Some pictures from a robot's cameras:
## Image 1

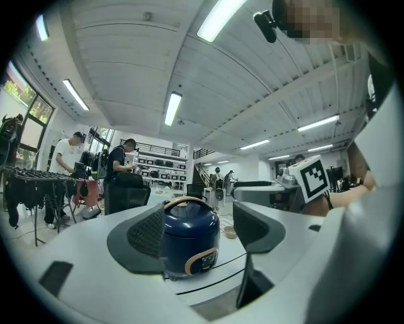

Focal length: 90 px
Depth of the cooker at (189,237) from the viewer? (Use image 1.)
0.23 meters
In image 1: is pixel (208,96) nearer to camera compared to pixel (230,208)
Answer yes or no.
yes
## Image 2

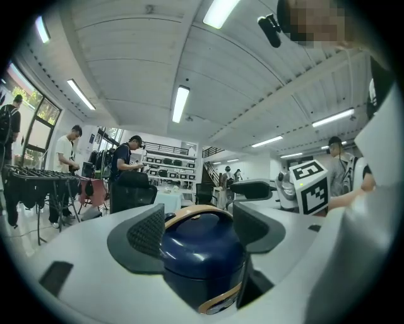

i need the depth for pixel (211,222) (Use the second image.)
0.24 meters
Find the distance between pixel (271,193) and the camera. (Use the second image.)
0.17 meters
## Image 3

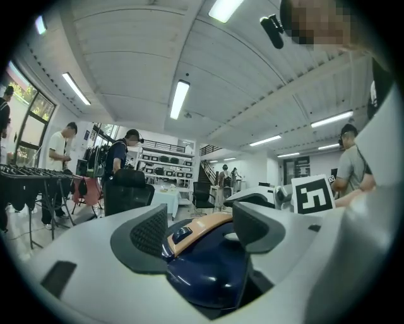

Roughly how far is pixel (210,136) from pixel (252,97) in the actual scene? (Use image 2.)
2.31 meters
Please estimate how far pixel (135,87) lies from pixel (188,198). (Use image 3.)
3.66 meters
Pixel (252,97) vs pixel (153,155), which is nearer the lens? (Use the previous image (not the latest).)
pixel (252,97)
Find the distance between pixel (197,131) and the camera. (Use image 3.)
3.56 meters
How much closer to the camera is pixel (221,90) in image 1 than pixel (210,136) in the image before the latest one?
2.21 meters
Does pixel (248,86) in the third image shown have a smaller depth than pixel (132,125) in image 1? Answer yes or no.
yes
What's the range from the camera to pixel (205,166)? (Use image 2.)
5.94 meters
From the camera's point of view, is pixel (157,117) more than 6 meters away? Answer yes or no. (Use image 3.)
no
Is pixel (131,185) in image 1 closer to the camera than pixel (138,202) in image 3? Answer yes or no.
no
